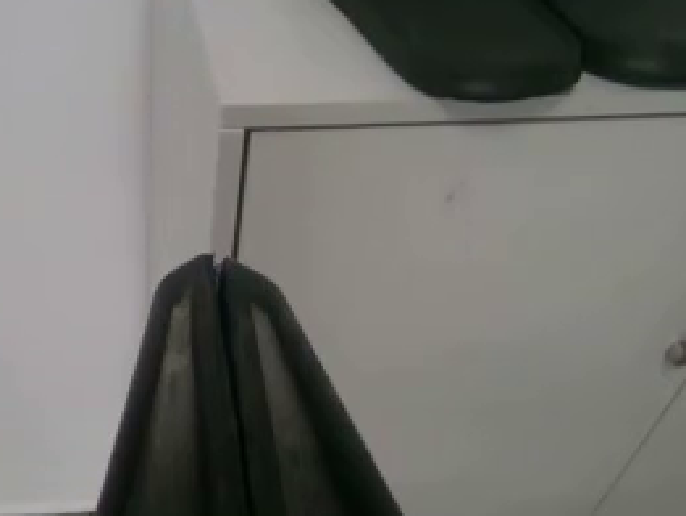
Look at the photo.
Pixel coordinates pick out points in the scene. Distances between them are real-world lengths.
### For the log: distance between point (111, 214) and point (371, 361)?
Approx. 31.3 cm

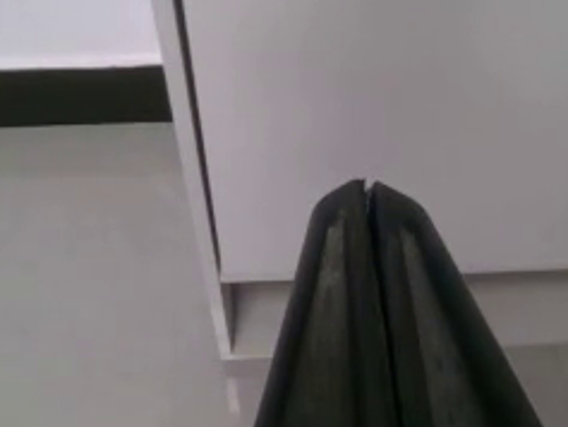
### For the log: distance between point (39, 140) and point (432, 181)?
Approx. 42.9 cm

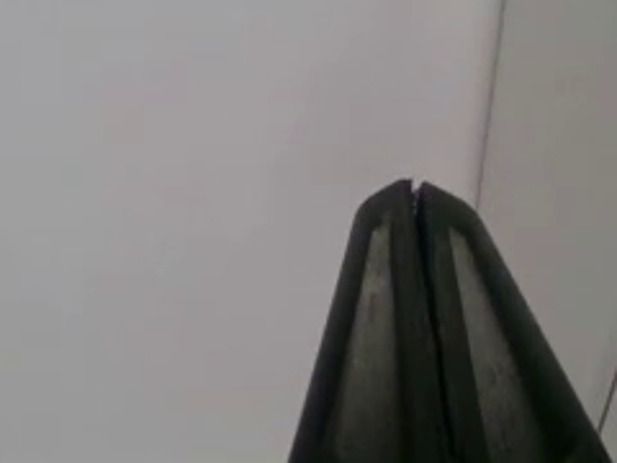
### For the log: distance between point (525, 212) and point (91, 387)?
Approx. 44.8 cm

